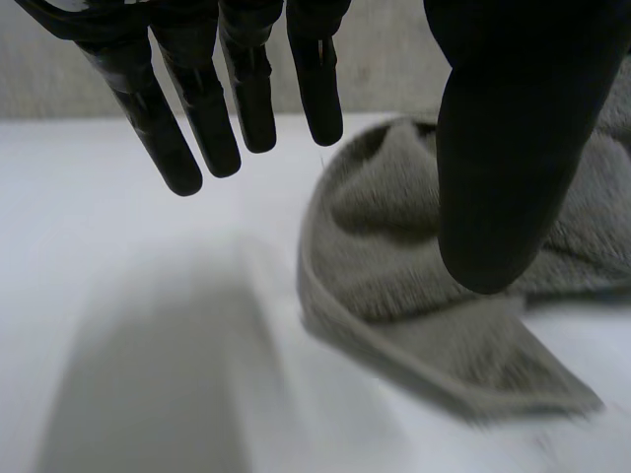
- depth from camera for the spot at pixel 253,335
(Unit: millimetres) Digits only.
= 335
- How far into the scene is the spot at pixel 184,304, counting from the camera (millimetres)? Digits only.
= 351
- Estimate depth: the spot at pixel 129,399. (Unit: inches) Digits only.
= 10.9
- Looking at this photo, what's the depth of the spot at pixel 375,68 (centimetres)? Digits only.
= 74.0
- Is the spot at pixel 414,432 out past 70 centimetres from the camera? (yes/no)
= no
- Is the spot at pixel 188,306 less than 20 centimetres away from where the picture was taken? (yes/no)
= no
